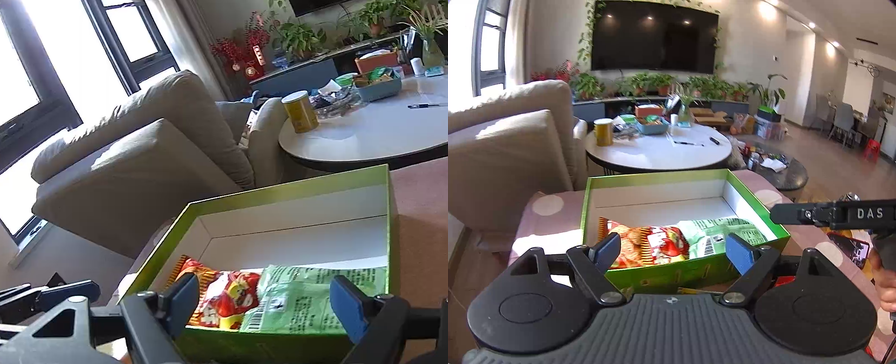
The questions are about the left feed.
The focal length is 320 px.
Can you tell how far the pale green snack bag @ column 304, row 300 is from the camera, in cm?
23.0cm
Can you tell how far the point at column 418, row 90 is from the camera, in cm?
84.5cm
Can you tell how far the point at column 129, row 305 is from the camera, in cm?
8.9cm
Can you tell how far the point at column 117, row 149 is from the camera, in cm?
61.9cm
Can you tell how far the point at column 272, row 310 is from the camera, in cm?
23.9cm
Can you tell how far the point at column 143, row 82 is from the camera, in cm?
205.6cm
